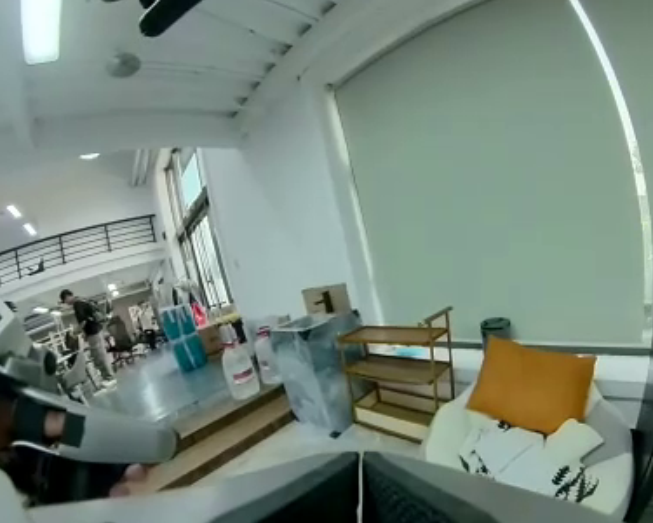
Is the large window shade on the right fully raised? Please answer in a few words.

No, it is lowered.

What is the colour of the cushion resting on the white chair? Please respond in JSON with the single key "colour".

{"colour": "orange"}

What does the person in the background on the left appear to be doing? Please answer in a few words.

Standing and looking downward

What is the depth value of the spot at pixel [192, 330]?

11.1 feet.

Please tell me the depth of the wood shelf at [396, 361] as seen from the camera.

5.1 feet.

